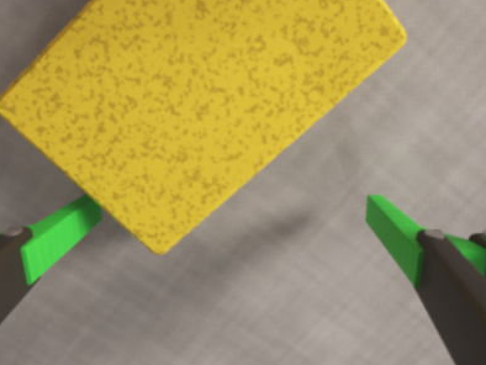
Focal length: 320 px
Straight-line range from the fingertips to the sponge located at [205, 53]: 5.8 centimeters.
